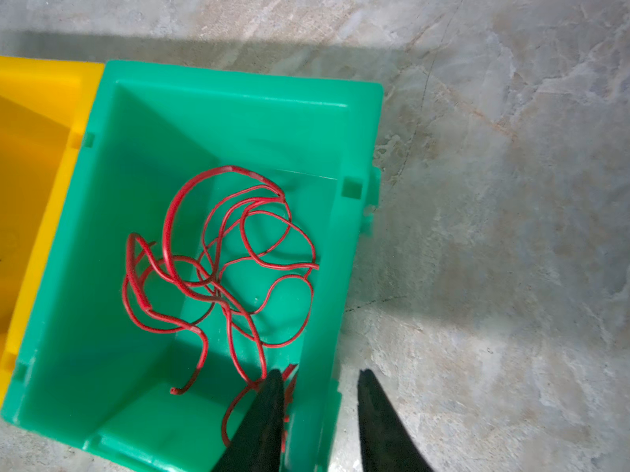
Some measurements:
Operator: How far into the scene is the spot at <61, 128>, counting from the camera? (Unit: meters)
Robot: Roughly 0.187 m from the viewpoint.
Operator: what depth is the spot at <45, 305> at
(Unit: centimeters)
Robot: Depth: 10.6 cm.
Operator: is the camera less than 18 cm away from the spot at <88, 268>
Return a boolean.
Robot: True
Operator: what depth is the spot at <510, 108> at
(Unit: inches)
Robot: Its depth is about 5.9 in.
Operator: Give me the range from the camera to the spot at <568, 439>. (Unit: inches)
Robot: Depth: 5.0 in.
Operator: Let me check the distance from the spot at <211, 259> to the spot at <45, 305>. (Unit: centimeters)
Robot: Close to 8.0 cm.
